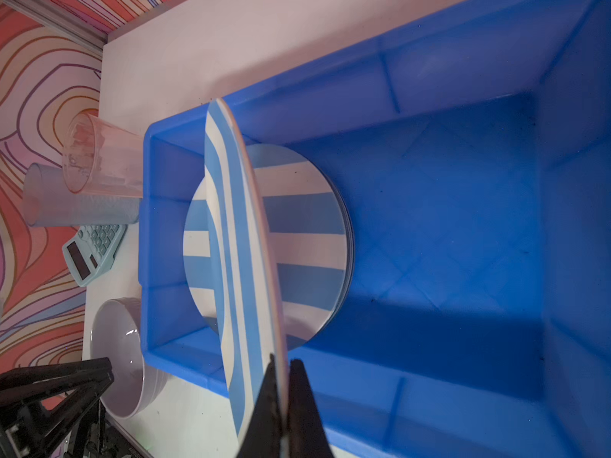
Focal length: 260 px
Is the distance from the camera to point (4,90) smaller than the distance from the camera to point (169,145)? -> no
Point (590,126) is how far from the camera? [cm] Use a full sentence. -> In camera coordinates, point (590,126) has a depth of 14 cm.
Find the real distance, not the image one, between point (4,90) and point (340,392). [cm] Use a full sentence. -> Measured point to point, point (4,90) and point (340,392) are 74 cm apart.
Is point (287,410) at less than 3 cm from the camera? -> no
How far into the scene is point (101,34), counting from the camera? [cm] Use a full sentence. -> The camera's distance to point (101,34) comes out to 54 cm.
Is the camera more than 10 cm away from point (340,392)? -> yes
